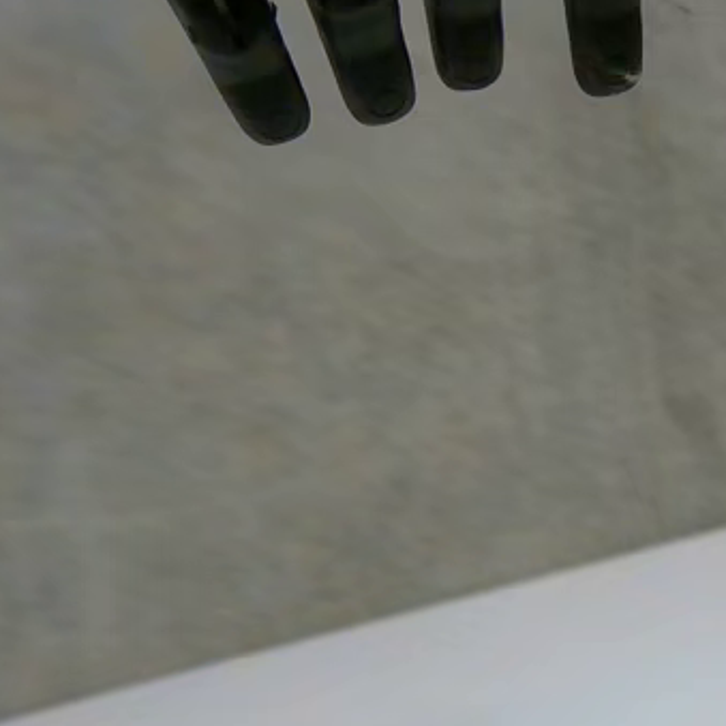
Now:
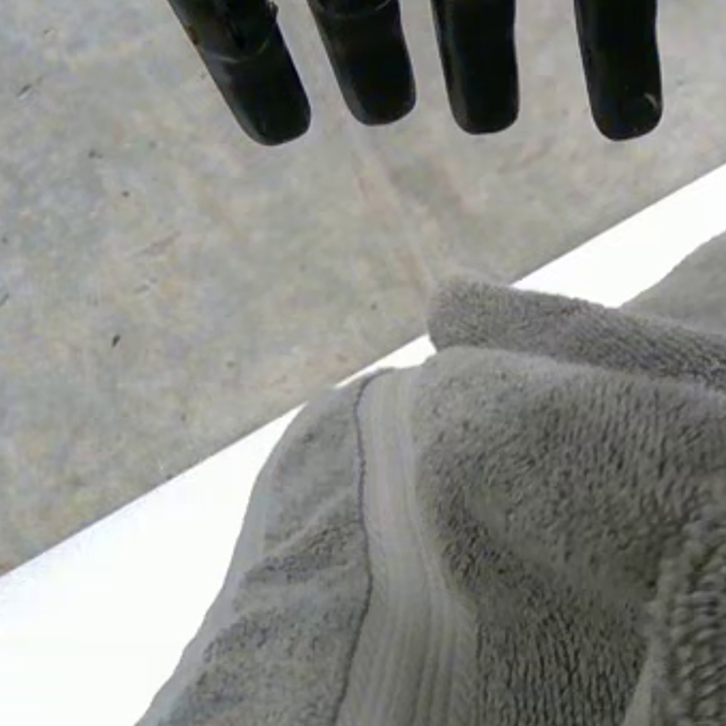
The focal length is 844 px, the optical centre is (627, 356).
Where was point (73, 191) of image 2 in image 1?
[410, 357]
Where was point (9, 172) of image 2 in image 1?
[370, 332]
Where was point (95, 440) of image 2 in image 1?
[354, 563]
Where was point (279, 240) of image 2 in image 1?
[554, 435]
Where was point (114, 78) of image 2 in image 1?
[472, 273]
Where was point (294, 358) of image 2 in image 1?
[531, 539]
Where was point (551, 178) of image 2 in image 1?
out of view
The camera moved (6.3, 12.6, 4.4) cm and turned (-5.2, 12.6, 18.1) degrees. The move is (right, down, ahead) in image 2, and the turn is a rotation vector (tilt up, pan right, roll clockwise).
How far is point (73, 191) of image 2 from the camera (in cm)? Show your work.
In image 1: (410, 357)
Lens distortion: small
Without the rotation = (410, 357) rotated by (5.2, -12.6, -18.1) degrees = (200, 382)
Disparity in y = 382 - 191 = 191 px
Pixels from centre = 382 - 356 = 26 px
Depth = (focal length * move down - pixels from centre * move ahead) / disparity = (844 * 12.6 - 26 * 4.4) / 191 = (10634.4 - 114.4) / 191 = 10520 / 191 = 55.1 cm
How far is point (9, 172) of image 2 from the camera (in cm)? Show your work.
In image 1: (370, 332)
Lens distortion: too large to triangulate
Depth by eye ~ 52.3 cm
